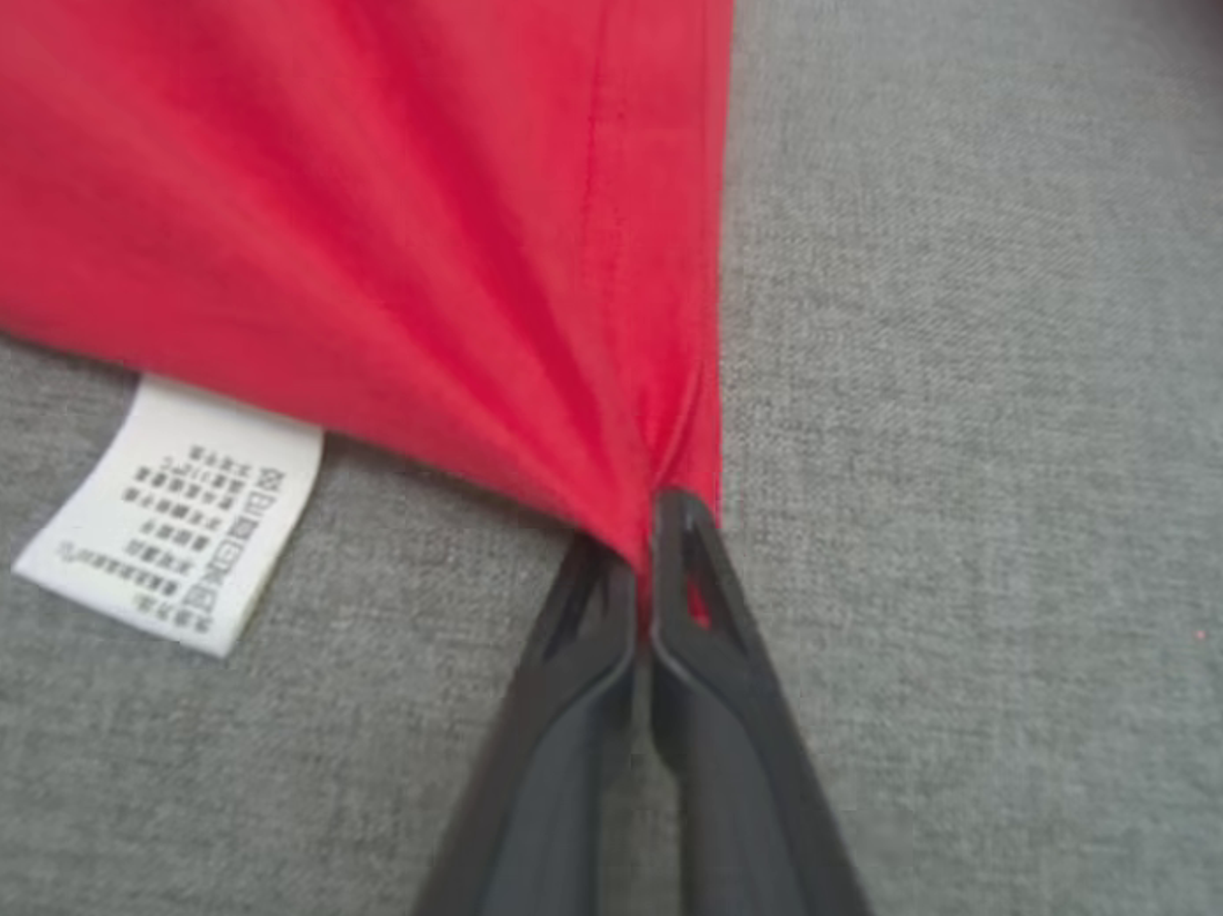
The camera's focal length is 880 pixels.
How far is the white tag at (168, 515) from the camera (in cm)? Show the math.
Real size ≈ 2.6 cm
Edges: (117, 619), (226, 400)
Size in pixels = √((226 - 117)² + (619 - 400)²) = 245 px
Distance = focal length × real size / size in pixels = 880 × 2.6 / 245 = 9.3 cm
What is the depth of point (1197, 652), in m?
0.10
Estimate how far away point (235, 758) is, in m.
0.09
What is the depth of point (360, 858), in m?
0.09
